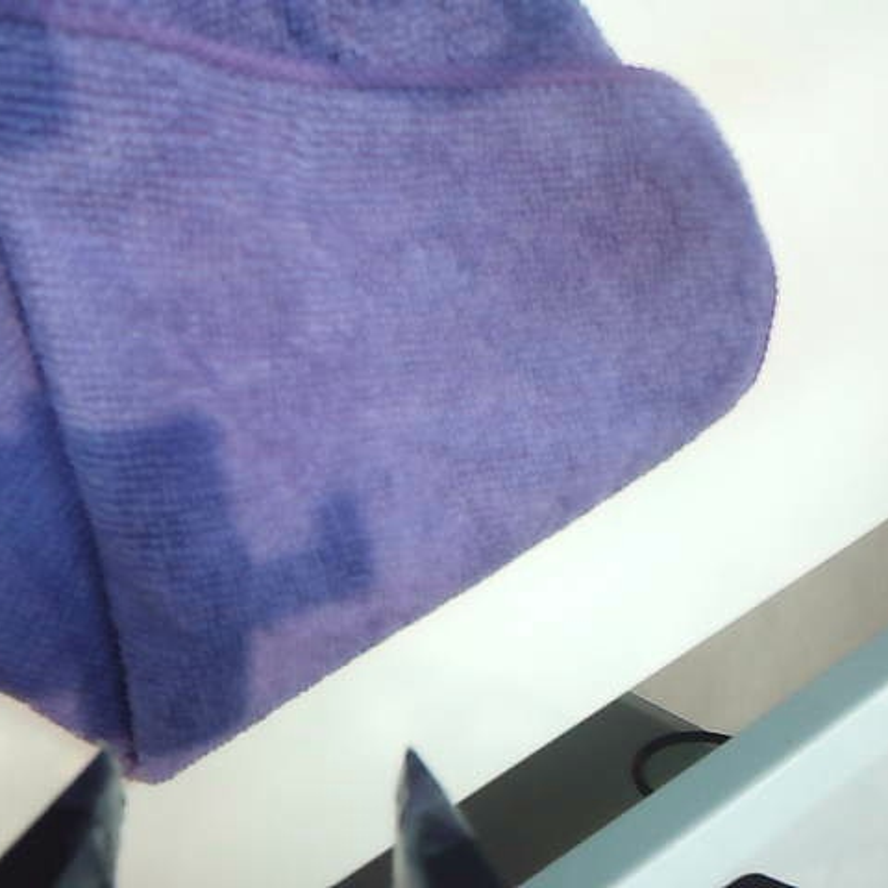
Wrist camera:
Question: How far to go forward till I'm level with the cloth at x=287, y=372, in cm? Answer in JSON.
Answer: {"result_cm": 8.1}

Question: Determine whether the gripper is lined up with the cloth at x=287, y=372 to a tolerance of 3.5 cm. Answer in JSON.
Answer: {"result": true}

